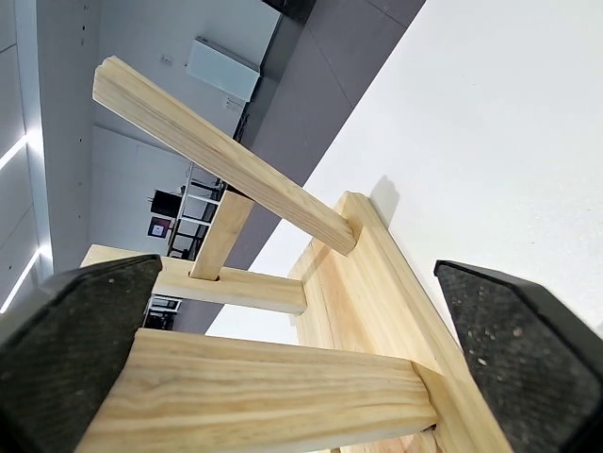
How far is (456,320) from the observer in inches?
3.31

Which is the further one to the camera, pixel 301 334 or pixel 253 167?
pixel 301 334

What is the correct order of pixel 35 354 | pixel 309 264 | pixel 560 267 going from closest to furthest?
pixel 35 354 → pixel 560 267 → pixel 309 264

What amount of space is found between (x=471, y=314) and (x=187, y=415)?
9.1 centimetres

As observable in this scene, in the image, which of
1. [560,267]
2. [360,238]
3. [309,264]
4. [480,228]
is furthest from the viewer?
[309,264]

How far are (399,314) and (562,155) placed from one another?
0.12m

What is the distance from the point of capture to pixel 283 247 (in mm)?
460

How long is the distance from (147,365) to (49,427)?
0.03m

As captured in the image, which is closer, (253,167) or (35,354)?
(35,354)

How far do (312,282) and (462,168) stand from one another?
16.7cm

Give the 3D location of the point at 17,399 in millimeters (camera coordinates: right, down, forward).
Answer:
(-47, 26, 46)

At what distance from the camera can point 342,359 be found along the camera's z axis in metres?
0.14

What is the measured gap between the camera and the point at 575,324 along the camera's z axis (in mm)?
52

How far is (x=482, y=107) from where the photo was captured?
198 mm

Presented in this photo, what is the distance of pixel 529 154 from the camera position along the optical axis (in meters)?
0.16

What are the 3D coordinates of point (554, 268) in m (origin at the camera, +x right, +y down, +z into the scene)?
(0.123, 0.012, 0.138)

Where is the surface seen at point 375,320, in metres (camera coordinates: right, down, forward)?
(0.054, 0.054, 0.204)

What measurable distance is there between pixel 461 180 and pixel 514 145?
1.39 inches

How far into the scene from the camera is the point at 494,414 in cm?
6.8

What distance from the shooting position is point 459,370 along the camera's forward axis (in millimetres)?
152

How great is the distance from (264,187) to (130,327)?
141mm

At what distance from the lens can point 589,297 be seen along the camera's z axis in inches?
4.86

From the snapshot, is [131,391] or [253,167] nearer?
[131,391]
